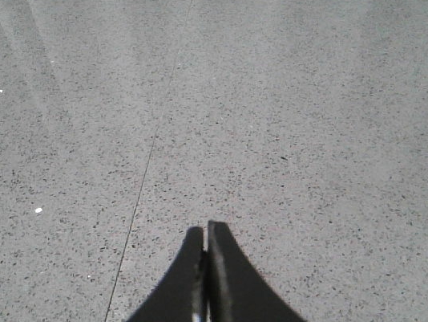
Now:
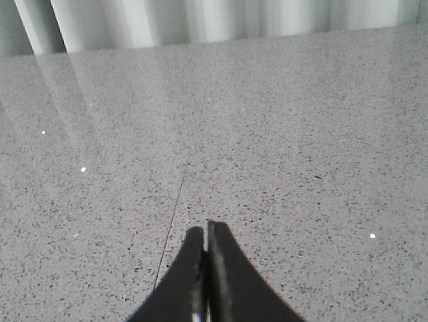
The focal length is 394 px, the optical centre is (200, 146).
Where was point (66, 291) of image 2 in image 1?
[30, 269]
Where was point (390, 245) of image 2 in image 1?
[346, 232]
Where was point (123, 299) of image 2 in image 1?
[89, 279]
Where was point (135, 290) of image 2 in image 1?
[101, 270]
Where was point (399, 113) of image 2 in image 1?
[366, 93]
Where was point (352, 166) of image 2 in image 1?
[316, 148]
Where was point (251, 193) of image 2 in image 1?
[218, 173]
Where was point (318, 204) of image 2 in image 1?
[282, 186]
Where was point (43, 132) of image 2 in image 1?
[1, 91]
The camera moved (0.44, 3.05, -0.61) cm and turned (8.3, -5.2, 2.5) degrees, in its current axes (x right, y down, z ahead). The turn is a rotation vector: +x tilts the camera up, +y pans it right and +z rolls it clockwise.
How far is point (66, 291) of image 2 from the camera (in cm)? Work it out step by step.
Match in image 1: (30, 269)
Lens distortion: small
Without the rotation = (30, 269) rotated by (-8.3, 5.2, -2.5) degrees = (69, 336)
Shift in y = 336 − 291 = 45 px
Pixels from centre = 336 − 146 = 190 px
Depth = (focal length × move down − pixels from centre × move ahead) / shift = (394 × 3.05 − 190 × (-0.61)) / 45 = (1201.7 − (-115.9)) / 45 = 1317.6 / 45 = 29.3 cm
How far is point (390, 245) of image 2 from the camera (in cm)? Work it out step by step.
Match in image 1: (346, 232)
Lens distortion: small
Without the rotation = (346, 232) rotated by (-8.3, 5.2, -2.5) degrees = (401, 291)
Shift in y = 291 − 245 = 46 px
Pixels from centre = 291 − 146 = 145 px
Depth = (focal length × move down − pixels from centre × move ahead) / shift = (394 × 3.05 − 145 × (-0.61)) / 46 = (1201.7 − (-88.45)) / 46 = 1290.15 / 46 = 28.0 cm
